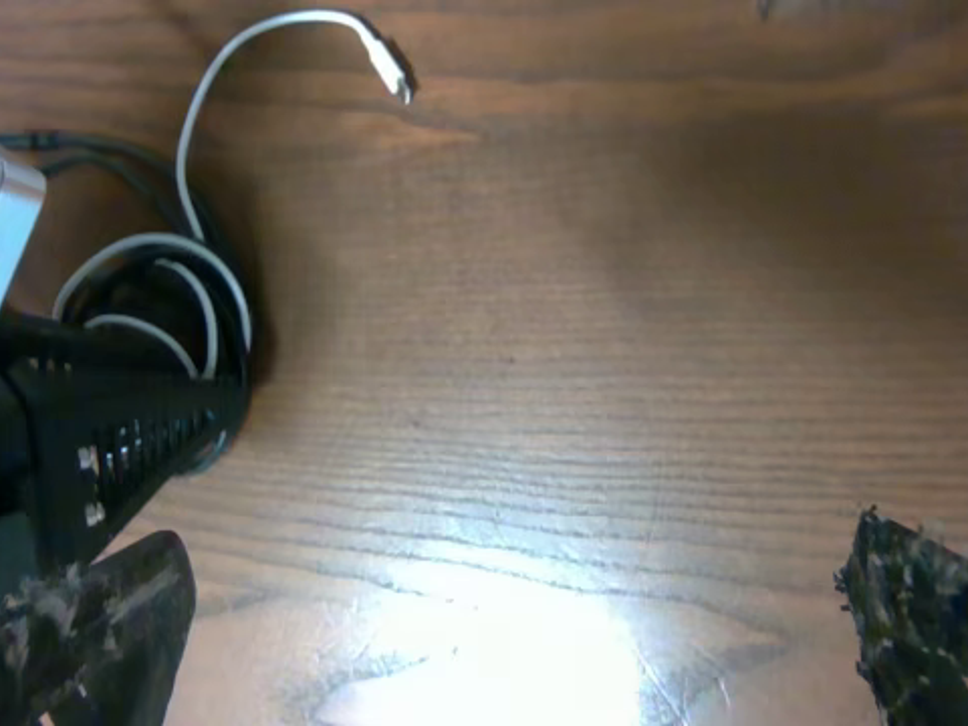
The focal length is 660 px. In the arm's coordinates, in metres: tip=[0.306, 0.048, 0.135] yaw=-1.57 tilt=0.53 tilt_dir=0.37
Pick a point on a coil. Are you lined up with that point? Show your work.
Coil: pixel (168, 303)
Where the gripper would land: (588, 482)
Error right in the picture ~ -0.166 m
Error up in the picture ~ 0.066 m
Picture right, in the arm's axes = (cos(yaw), sin(yaw)) = (cos(-1.57), sin(-1.57)) = (0.001, -1.000)
Picture up, in the arm's axes = (-sin(yaw), cos(yaw)) = (1.000, 0.001)
Move = error right * picture right + error up * picture up = -0.166 * (0.001, -1.000) + 0.066 * (1.000, 0.001) = (0.066, 0.166) m
New position = tip + move = (0.306, 0.048) + (0.066, 0.166) = (0.372, 0.214) m
Length of the move = sqrt(0.066**2 + 0.166**2) = 0.179 m
Lined up (within 0.02 m)? 0.179 >= 0.02, so no
